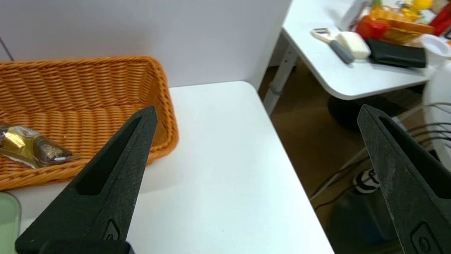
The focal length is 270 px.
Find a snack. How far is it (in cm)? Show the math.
Pixel: (19, 144)
Opposite edges: (17, 162), (31, 129)
Span in pixels = √((31 − 17)² + (162 − 129)²) = 36 px
True span ≈ 4.7 cm
Distance from the camera = focal length × true span ÷ span in pixels = 270 × 4.7 ÷ 36 = 35.2 cm
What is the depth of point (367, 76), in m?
0.673
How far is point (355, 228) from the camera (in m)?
1.081
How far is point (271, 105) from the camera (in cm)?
108.2
